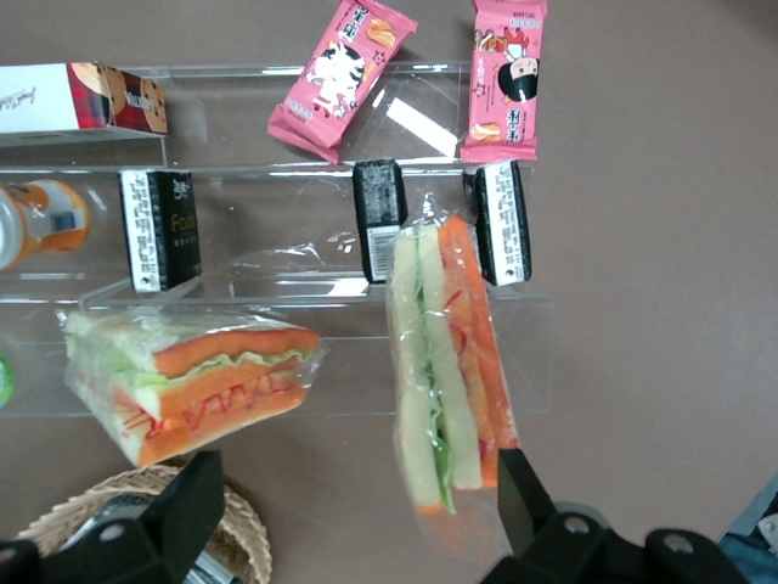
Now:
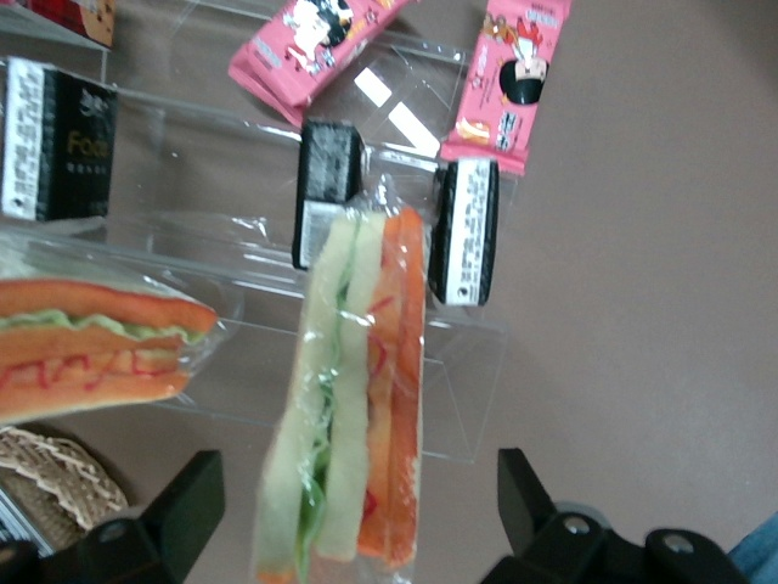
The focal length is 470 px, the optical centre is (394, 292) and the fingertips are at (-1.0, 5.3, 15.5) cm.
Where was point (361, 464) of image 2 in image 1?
[469, 419]
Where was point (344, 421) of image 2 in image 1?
[448, 391]
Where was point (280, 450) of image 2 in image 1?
[407, 422]
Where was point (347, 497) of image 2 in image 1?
[465, 444]
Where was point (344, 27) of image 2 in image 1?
[359, 72]
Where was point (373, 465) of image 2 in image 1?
[478, 418]
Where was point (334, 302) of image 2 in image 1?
[416, 304]
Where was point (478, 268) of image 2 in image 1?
[518, 250]
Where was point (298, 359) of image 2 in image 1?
[402, 353]
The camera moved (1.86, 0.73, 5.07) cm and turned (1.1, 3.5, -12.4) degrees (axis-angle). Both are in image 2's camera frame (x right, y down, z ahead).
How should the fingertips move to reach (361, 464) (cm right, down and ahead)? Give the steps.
Match in image 1: (469, 419)
Lens distortion: small
With the camera's turn undone = (469, 419) rotated by (-1.1, -3.5, 12.4) degrees = (410, 438)
Shift in x = 410 − 361 = 49 px
Pixels from centre = 410 − 394 = 16 px
Depth = (focal length × move right − pixels from centre × move ahead) ÷ shift = (470 × 1.86 − 16 × 5.07) ÷ 49 = (874.2 − 81.12) ÷ 49 = 793.08 ÷ 49 = 16.2 cm
Right of the camera = (x − centre x) × depth ÷ focal length = (361 − 394) × 16.2 ÷ 470 = -1.1 cm
Down from the camera = (y − centre y) × depth ÷ focal length = (464 − 292) × 16.2 ÷ 470 = 5.9 cm
Offset = (right, down, depth) − fingertips = (-1.1, 5.9, 16.2) − (-1.0, 5.3, 15.5) = (-0.1, 0.6, 0.7) cm
Would closing now pinch that exact spot? maybe
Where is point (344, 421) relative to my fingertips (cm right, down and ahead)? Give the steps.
Match in image 1: (448, 391)
Lens distortion: small
With the camera's turn undone = (448, 391) rotated by (-1.1, -3.5, 12.4) degrees = (396, 406)
Shift in x = 396 − 344 = 52 px
Pixels from centre = 396 − 394 = 2 px
Depth = (focal length × move right − pixels from centre × move ahead) ÷ shift = (470 × 1.86 − 2 × 5.07) ÷ 52 = (874.2 − 10.14) ÷ 52 = 864.06 ÷ 52 = 16.6 cm
Right of the camera = (x − centre x) × depth ÷ focal length = (344 − 394) × 16.6 ÷ 470 = -1.8 cm
Down from the camera = (y − centre y) × depth ÷ focal length = (421 − 292) × 16.6 ÷ 470 = 4.6 cm
Offset = (right, down, depth) − fingertips = (-1.8, 4.6, 16.6) − (-1.0, 5.3, 15.5) = (-0.8, -0.7, 1.1) cm
Would closing now pinch that exact spot? maybe
